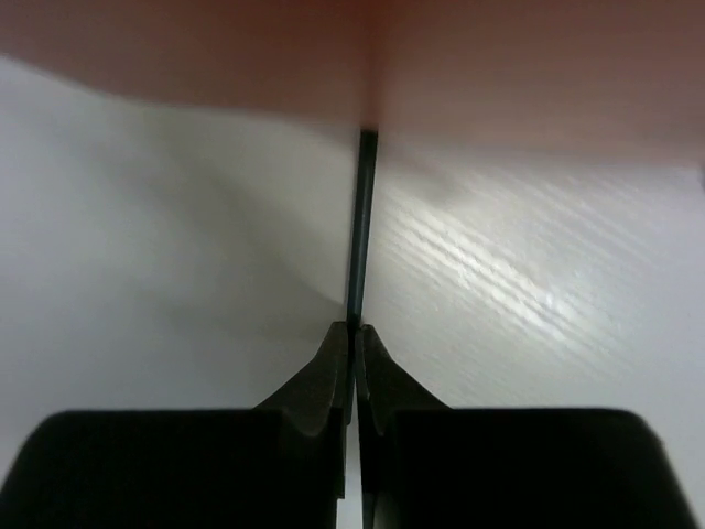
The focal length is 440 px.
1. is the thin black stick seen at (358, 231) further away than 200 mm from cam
No.
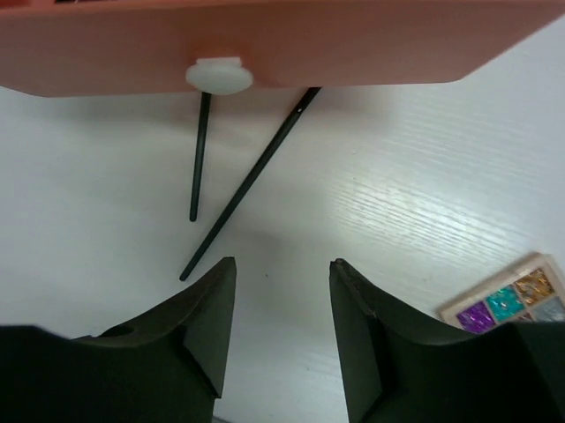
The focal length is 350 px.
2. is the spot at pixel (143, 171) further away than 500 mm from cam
No.
